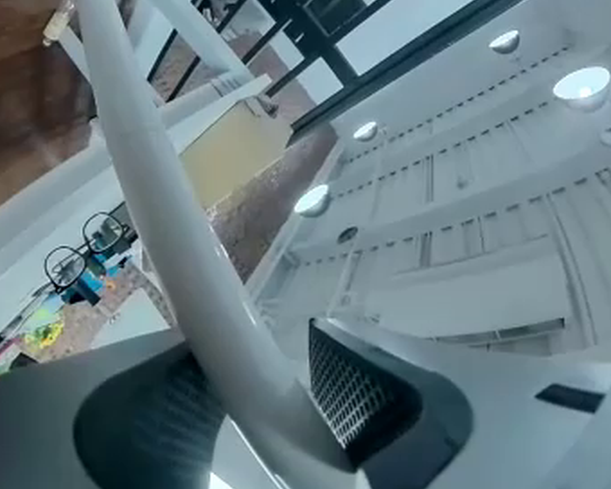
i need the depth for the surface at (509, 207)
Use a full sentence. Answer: In this image, the depth of the surface at (509, 207) is roughly 8.3 feet.
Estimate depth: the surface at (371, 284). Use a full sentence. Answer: Seen from the camera, the surface at (371, 284) lies at a depth of 11.1 feet.
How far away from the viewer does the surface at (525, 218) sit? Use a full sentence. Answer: From where the picture was taken, the surface at (525, 218) is about 7.7 feet away.
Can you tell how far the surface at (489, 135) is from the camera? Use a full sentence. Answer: From the viewpoint of this photo, the surface at (489, 135) is 11.4 feet away.
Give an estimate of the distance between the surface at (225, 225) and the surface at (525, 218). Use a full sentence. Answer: From the surface at (225, 225) to the surface at (525, 218) it is 11.8 feet.
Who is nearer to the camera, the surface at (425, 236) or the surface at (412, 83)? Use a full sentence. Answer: Comparing the surface at (425, 236) and the surface at (412, 83), the smaller distance from the camera belongs to the surface at (425, 236).
